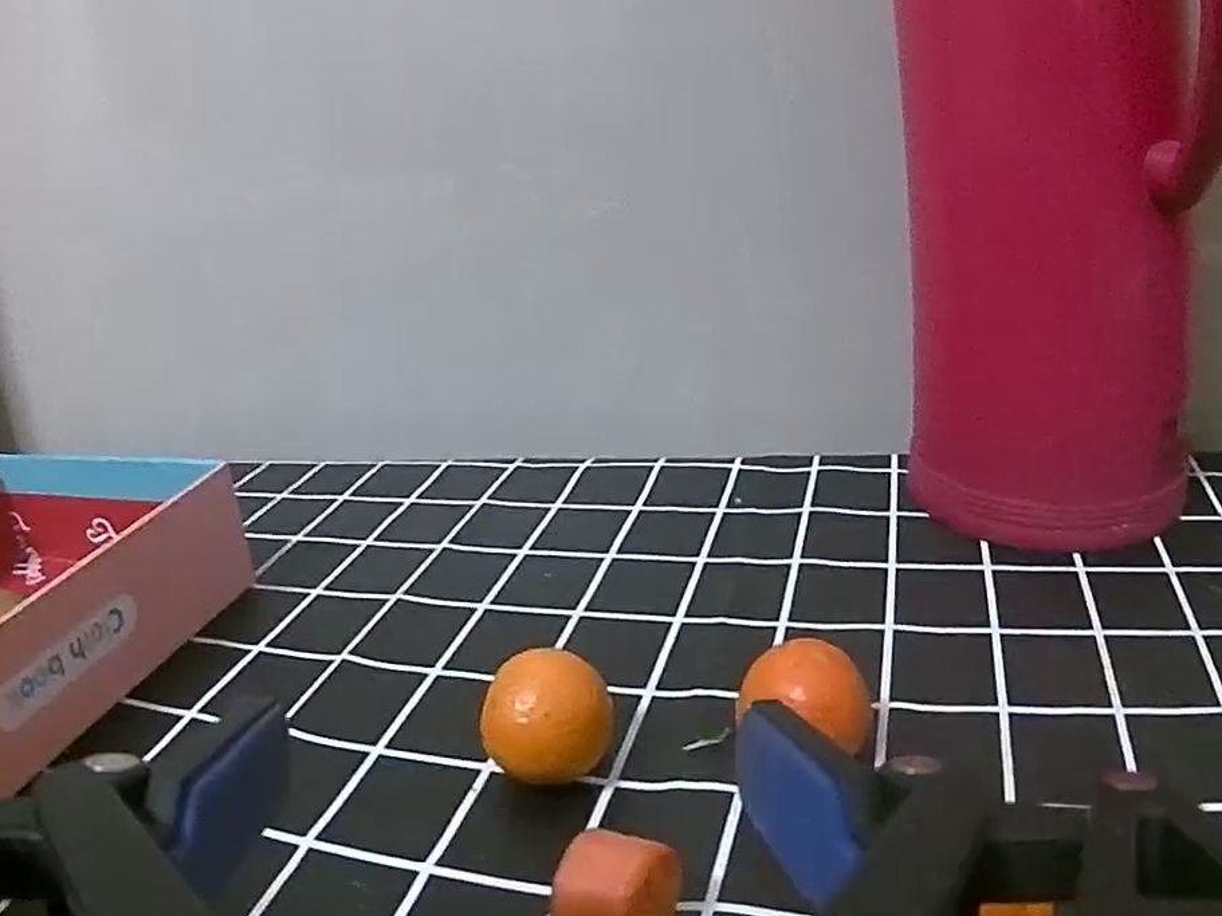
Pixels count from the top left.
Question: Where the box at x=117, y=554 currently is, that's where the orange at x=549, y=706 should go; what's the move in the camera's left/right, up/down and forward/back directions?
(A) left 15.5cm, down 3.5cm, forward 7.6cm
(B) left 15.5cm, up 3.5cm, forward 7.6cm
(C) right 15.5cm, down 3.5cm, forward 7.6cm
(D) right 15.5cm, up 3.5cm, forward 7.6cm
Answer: B

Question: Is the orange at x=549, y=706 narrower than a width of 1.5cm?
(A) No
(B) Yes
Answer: A

